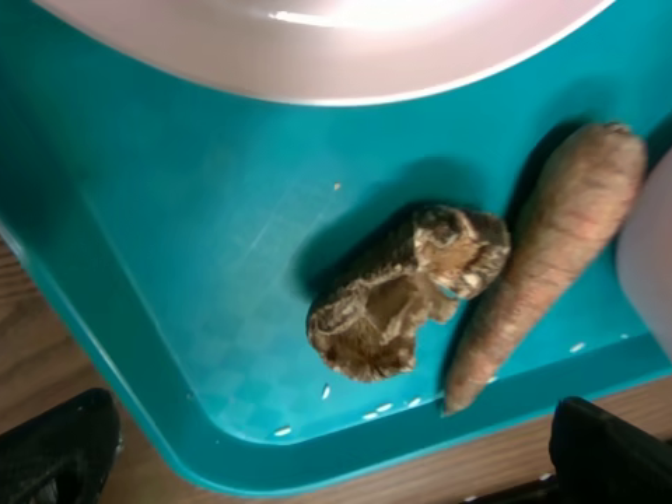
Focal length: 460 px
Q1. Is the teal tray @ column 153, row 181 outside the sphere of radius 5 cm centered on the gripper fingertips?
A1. Yes

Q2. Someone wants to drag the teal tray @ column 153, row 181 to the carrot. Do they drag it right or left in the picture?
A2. Right

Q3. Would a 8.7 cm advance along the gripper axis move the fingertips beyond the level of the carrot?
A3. Yes

